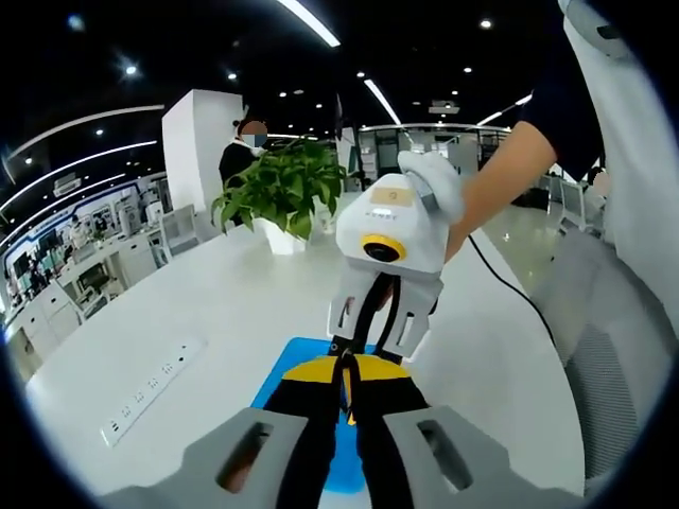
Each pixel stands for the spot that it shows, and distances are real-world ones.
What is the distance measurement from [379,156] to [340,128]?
4369 mm

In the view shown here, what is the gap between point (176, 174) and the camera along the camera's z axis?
2.496m

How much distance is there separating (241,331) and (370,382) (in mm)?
346

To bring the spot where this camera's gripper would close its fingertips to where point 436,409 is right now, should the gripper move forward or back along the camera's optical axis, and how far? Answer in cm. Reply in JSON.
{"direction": "back", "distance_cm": 6.3}

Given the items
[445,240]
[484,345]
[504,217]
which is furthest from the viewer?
[504,217]

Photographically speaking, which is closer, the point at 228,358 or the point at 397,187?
the point at 397,187

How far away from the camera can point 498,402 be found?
16.9cm

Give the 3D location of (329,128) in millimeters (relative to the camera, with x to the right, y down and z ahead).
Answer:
(-356, -3073, 4837)

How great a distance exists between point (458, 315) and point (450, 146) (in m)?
6.165

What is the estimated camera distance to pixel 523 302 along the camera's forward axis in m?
0.312

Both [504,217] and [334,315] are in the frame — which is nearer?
[334,315]

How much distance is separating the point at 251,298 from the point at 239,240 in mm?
530

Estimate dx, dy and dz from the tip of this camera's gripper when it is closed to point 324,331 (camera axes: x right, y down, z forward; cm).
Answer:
(-3.5, 6.3, 22.7)

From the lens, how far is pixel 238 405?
0.212 metres

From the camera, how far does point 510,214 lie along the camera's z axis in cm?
363.8

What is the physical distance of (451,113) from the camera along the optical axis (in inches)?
180.58

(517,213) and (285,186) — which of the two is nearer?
(285,186)

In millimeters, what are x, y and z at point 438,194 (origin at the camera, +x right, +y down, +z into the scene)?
(56, -36, 122)

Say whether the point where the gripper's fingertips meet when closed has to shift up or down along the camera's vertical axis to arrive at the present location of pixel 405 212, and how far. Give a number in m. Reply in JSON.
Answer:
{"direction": "up", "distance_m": 0.082}

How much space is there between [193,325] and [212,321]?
0.157ft

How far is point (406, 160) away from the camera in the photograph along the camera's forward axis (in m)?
0.134

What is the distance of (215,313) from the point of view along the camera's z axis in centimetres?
40.4

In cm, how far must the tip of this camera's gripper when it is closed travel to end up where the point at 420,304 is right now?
7.0

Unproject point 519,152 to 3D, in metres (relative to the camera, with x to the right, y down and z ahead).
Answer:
(0.182, -0.107, 0.160)

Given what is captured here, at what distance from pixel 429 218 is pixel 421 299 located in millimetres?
64

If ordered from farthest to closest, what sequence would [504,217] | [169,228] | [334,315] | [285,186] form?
[504,217] > [169,228] > [285,186] > [334,315]

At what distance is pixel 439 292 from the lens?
15.5 cm
